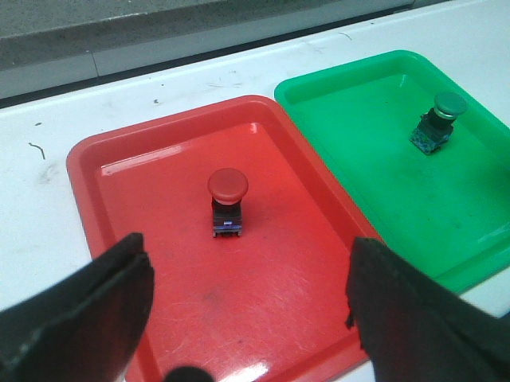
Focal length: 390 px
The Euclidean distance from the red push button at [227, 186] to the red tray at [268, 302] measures 117 mm.
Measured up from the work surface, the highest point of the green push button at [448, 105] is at 51 mm.
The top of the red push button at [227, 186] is 74 mm above the work surface.
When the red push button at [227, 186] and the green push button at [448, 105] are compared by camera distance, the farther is the green push button.
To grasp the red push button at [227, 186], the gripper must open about 36 mm.
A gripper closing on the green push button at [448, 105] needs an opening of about 37 mm.
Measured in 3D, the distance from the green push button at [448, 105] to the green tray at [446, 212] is 138 mm.
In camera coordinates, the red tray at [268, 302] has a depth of 369 mm.
